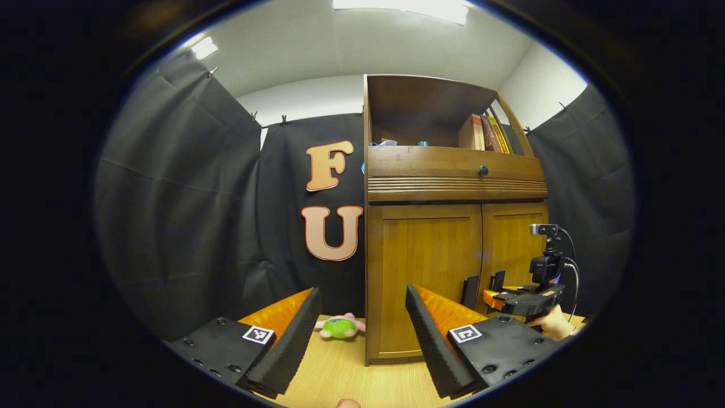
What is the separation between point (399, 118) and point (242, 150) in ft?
2.84

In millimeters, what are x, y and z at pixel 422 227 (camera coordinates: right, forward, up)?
(136, 391, -53)

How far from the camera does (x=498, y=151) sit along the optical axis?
52.6 centimetres

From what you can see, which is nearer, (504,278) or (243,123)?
(504,278)

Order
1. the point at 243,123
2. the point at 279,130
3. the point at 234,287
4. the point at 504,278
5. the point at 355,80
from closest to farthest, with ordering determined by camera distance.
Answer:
1. the point at 504,278
2. the point at 234,287
3. the point at 243,123
4. the point at 279,130
5. the point at 355,80

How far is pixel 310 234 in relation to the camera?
92.0 centimetres

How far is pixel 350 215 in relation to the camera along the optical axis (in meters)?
0.91

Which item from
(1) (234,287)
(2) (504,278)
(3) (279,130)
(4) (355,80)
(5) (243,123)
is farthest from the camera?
(4) (355,80)

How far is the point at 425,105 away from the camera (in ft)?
2.30

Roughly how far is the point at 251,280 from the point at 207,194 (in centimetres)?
51.0

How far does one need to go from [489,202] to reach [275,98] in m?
2.56

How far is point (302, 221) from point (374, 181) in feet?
2.17

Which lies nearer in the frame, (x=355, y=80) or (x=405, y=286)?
(x=405, y=286)

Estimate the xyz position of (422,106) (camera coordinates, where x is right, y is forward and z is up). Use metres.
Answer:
(0.292, 0.717, 0.550)

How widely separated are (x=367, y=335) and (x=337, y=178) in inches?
32.31

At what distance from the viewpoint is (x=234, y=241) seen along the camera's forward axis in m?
0.68

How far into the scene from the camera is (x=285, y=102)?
1739 mm

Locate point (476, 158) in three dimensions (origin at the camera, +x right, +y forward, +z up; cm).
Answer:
(29.4, 38.4, 14.2)

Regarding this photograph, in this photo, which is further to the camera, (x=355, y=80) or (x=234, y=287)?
(x=355, y=80)

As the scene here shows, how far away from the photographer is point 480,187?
371 millimetres

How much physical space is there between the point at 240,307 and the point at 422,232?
885 mm

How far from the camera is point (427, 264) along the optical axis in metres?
0.38

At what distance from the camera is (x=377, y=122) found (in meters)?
0.87
